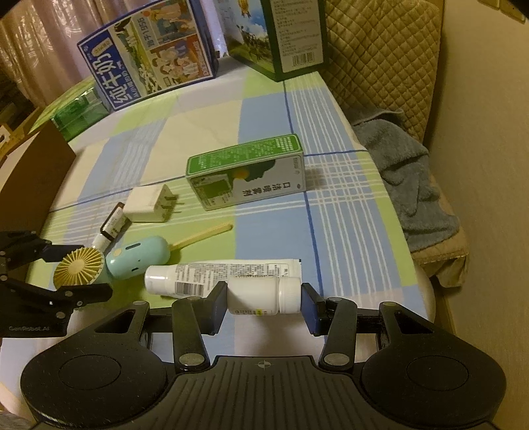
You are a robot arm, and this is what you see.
<question>How much length does the green carton at (267, 167) have?
(A) 7 centimeters
(B) 11 centimeters</question>
<answer>B</answer>
<question>distance from camera to the small white pill bottle?
(A) 2 centimeters
(B) 14 centimeters
(C) 7 centimeters
(D) 4 centimeters</question>
<answer>B</answer>
<question>How far does the camera sit from the white charger plug?
(A) 14 centimeters
(B) 26 centimeters
(C) 8 centimeters
(D) 49 centimeters</question>
<answer>B</answer>
